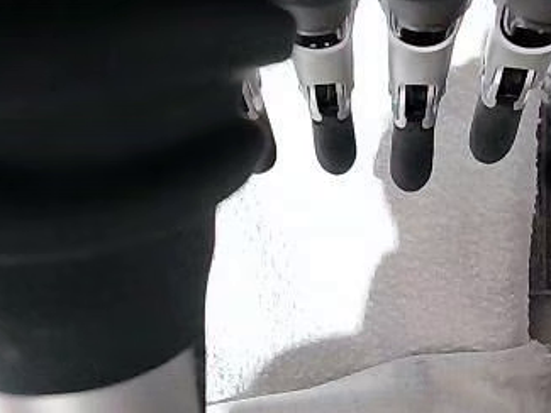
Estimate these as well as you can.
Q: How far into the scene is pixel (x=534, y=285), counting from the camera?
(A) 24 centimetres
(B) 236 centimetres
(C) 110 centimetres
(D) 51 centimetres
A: (D)
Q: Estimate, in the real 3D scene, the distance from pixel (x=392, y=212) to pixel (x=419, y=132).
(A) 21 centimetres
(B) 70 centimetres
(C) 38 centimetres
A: (A)
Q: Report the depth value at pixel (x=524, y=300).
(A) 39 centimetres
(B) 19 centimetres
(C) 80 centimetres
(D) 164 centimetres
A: (A)
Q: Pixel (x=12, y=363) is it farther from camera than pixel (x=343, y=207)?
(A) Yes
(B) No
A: (B)
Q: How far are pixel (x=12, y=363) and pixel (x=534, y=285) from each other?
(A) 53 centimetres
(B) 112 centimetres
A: (A)
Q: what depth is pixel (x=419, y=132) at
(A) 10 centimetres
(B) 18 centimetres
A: (B)
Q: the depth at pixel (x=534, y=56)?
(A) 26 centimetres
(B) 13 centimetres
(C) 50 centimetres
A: (B)
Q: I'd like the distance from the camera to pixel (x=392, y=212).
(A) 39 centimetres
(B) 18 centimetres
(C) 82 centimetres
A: (A)
